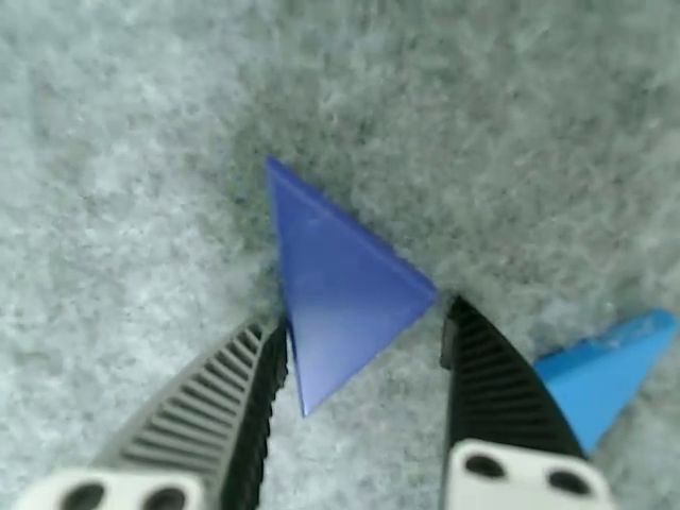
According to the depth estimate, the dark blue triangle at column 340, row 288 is 10.7 cm from the camera.
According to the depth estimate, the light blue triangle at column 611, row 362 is 11.8 cm from the camera.
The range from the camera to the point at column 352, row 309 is 10.9 cm.
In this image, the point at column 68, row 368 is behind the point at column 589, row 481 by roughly 5.1 cm.
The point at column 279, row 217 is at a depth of 10.1 cm.
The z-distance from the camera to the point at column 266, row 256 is 10.9 cm.
